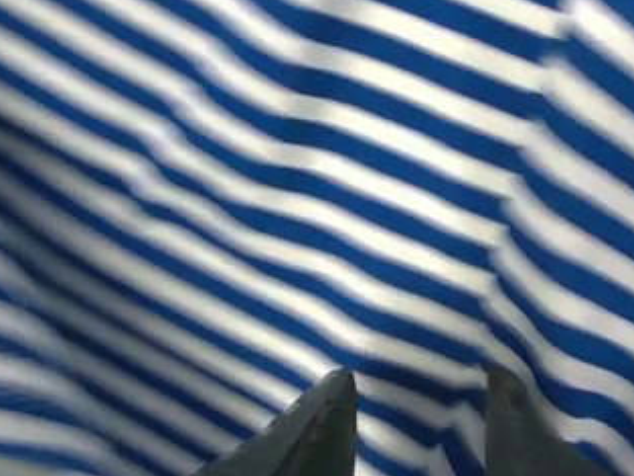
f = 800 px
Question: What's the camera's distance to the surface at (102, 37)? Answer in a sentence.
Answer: Along the camera's viewing axis, the surface at (102, 37) is 6.4 in out.

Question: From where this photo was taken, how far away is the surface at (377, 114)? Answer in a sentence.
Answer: In this image, the depth of the surface at (377, 114) is roughly 5.8 in.

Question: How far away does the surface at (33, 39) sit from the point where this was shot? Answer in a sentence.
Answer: Relative to the camera, the surface at (33, 39) sits at a depth of 6.6 in.

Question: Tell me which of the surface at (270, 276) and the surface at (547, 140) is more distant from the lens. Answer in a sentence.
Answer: Of the surface at (270, 276) and the surface at (547, 140), the one with the larger depth is the surface at (270, 276).

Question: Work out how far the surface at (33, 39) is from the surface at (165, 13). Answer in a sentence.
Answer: The surface at (33, 39) and the surface at (165, 13) are 1.1 in apart.

